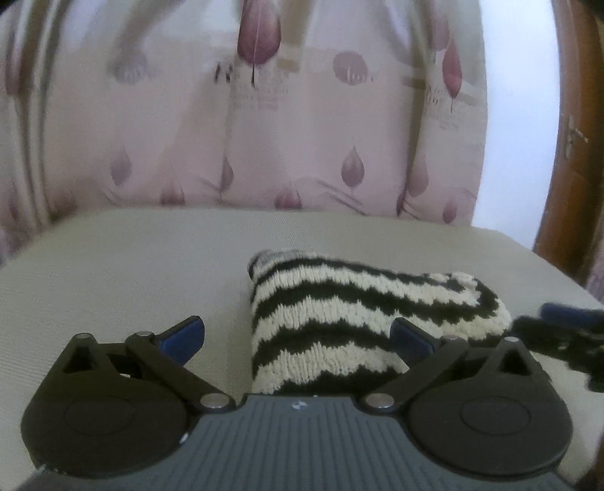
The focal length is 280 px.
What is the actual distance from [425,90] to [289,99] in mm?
297

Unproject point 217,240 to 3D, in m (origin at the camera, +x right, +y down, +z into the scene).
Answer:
(-0.133, -0.019, 0.446)

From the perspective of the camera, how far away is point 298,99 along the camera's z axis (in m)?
0.504

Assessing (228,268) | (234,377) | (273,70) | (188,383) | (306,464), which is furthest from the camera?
(273,70)

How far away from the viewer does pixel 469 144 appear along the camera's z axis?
593 millimetres

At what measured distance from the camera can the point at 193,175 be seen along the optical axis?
0.553 metres

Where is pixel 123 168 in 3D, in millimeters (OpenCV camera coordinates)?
(-389, -183, 517)

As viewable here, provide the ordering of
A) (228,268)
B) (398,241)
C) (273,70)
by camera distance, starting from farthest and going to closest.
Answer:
(398,241) → (273,70) → (228,268)

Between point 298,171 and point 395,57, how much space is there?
1.141 feet

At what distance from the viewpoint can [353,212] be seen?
65.9 centimetres

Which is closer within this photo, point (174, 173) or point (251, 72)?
point (251, 72)

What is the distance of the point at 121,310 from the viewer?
269mm

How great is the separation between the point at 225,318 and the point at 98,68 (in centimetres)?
57.1

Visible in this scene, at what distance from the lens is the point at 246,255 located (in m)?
0.412

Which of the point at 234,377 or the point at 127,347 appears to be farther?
the point at 234,377

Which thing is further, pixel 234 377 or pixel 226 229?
pixel 226 229

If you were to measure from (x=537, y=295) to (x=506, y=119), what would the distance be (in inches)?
20.95

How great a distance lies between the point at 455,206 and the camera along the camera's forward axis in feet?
2.242

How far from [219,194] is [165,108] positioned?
0.736 ft

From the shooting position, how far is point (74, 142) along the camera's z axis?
43.0 cm

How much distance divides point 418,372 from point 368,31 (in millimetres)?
640

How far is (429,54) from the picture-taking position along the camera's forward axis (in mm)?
447

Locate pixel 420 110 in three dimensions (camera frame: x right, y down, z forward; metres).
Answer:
(0.281, -0.328, 0.552)
